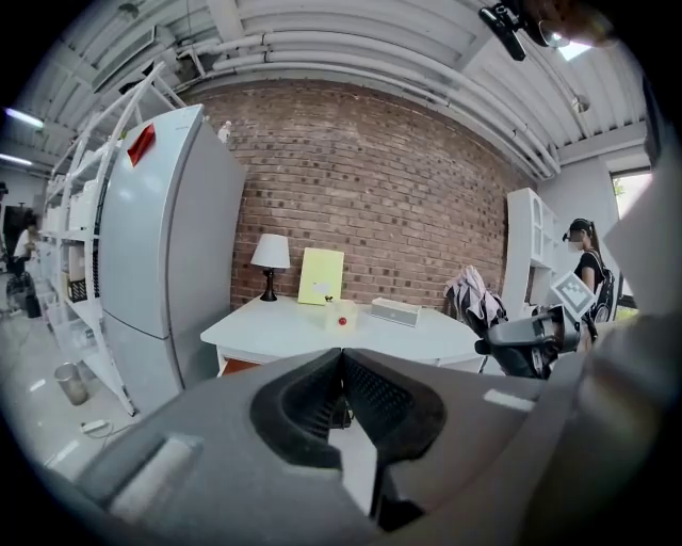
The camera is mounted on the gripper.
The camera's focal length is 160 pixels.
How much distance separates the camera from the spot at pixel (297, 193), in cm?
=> 94.6
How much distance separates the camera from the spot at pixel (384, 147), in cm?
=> 98.1
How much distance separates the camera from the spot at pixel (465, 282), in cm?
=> 22.7
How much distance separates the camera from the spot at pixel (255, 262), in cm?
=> 77.2
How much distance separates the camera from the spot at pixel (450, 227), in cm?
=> 108.8
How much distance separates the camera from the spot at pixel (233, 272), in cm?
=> 93.7
